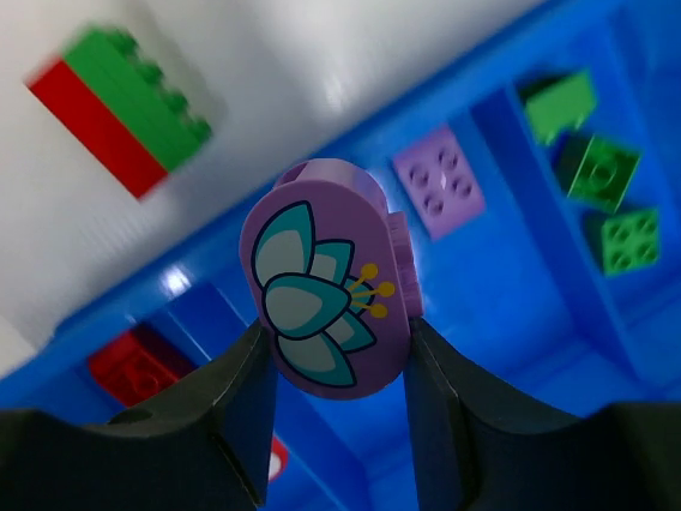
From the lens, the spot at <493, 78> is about 0.16m away.
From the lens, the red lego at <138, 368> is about 0.25m away.
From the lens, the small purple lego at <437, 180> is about 0.23m away.
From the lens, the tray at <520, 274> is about 0.27m away.
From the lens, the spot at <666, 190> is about 0.26m away.
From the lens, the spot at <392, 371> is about 0.10m away.
